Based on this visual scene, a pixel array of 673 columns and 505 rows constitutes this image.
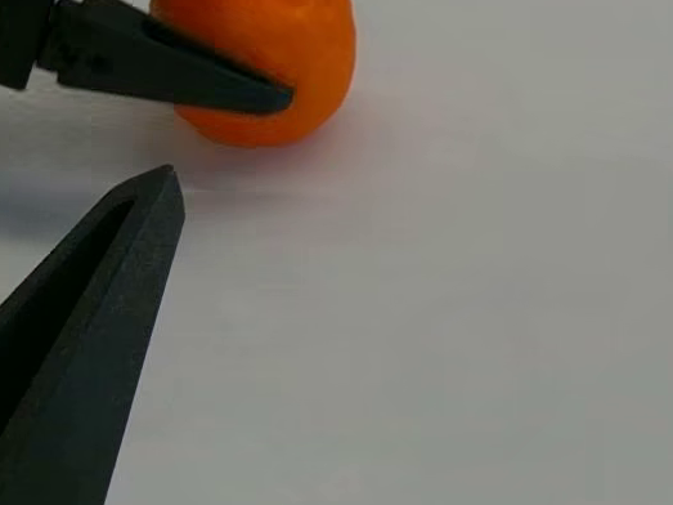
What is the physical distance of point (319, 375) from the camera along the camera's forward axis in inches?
11.03

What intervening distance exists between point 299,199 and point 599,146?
138mm

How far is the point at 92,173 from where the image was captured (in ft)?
1.137

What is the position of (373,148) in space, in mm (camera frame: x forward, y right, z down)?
(360, 16, -45)

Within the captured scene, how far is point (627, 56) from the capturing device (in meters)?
0.420

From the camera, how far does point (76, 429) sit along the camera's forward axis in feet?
0.309

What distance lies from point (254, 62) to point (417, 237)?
9.1 centimetres

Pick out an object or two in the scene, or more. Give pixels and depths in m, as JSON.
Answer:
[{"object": "orange", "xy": [297, 3], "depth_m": 0.296}]

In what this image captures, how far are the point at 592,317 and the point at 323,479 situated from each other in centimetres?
11.7

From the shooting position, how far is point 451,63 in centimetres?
40.8

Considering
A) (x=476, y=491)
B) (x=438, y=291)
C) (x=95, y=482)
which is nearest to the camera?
(x=95, y=482)

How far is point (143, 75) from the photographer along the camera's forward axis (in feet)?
0.906

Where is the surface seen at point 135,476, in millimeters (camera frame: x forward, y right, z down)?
(254, -61, 68)

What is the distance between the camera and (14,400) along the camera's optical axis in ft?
0.313

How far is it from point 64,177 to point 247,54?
100 mm

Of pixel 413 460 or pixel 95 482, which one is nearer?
pixel 95 482

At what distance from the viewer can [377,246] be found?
12.67 inches

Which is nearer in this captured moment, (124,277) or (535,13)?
(124,277)
